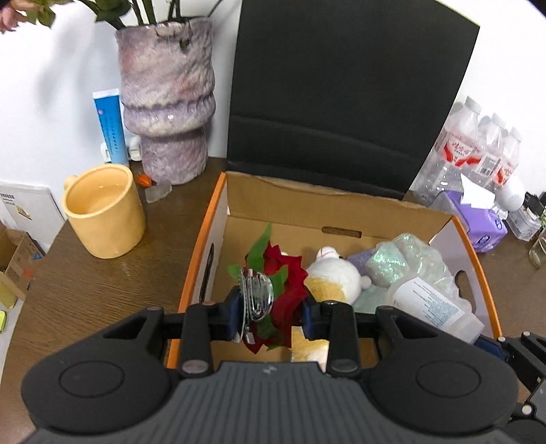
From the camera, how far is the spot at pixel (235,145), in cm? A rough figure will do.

30 centimeters, roughly.

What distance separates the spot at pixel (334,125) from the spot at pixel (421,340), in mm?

That's roughly 257 millimeters.

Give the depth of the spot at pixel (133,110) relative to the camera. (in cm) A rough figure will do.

The camera is 26 centimeters from the spot at pixel (133,110).

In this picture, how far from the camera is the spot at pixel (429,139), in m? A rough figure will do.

0.26 meters, roughly.

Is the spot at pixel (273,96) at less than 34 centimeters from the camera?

yes

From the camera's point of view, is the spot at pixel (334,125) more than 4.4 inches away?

yes

